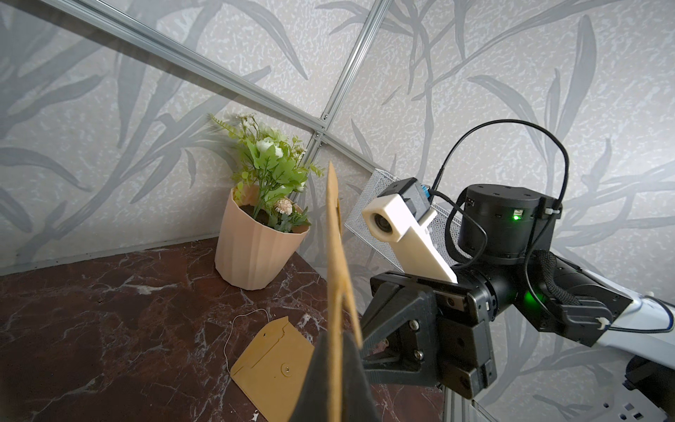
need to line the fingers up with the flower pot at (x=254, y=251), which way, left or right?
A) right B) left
B) left
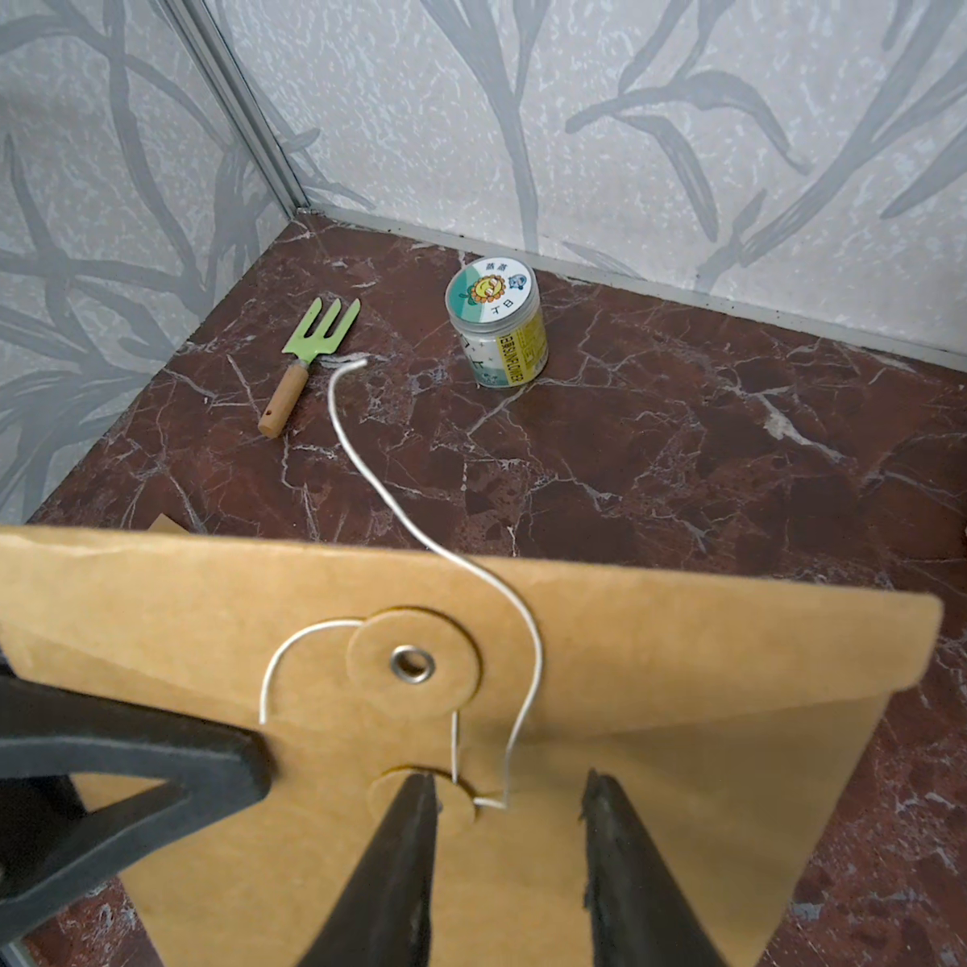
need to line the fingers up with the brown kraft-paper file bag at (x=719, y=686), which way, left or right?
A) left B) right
B) right
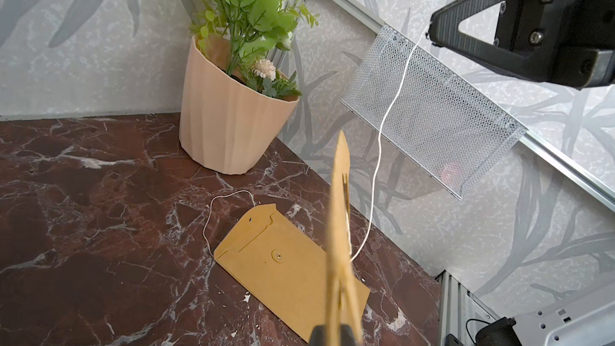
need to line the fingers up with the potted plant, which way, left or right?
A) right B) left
B) left
